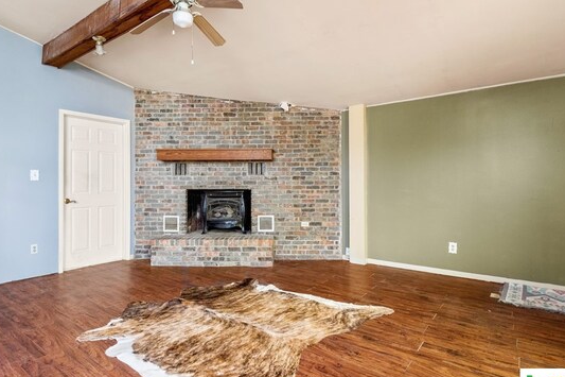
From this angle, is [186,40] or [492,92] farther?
[492,92]

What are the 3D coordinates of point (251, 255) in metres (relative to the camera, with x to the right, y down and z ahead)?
(-0.42, 0.89, 4.18)

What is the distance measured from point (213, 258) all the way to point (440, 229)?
2928mm

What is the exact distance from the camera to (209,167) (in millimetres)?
4547

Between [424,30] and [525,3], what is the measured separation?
2.03ft

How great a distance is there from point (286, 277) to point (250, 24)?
8.89ft

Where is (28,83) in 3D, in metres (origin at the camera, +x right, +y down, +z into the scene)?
(-2.94, -1.22, 3.41)

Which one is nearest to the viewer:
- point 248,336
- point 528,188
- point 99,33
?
point 248,336

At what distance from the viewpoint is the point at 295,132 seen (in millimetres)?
4557

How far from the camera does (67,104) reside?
3750 mm

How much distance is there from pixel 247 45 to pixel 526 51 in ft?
8.08

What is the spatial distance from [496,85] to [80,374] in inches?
178

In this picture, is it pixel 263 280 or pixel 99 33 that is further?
pixel 263 280

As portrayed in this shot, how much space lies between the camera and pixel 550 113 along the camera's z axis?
321 centimetres

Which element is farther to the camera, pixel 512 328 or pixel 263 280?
pixel 263 280

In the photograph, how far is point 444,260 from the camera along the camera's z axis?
3839mm

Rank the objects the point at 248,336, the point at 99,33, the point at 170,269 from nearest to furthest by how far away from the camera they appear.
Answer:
the point at 248,336 → the point at 99,33 → the point at 170,269

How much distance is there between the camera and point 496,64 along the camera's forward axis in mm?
2908

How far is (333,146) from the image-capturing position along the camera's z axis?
4.54 metres

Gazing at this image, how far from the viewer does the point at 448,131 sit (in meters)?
3.77

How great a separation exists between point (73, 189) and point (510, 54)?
5.02 metres

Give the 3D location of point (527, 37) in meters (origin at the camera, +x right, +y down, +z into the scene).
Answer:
(1.94, -1.20, 2.43)

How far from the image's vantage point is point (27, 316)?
2.51m
